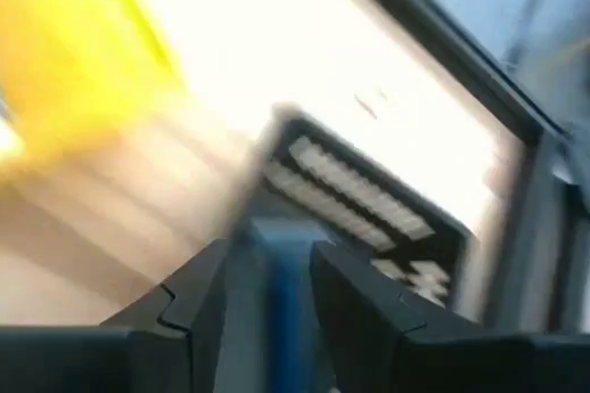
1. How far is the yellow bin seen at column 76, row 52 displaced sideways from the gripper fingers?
Left: 3 inches
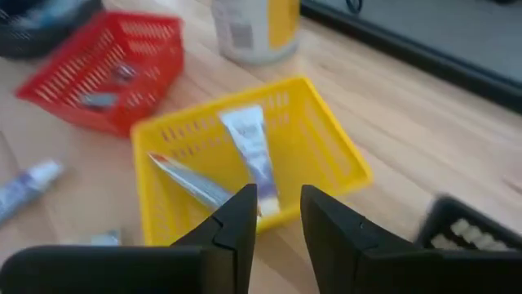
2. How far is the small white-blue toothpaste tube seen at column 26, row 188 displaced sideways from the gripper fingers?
Left: 9 inches
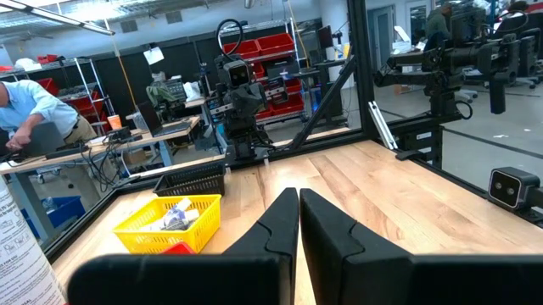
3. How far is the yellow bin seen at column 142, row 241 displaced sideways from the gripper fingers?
Left: 8 inches
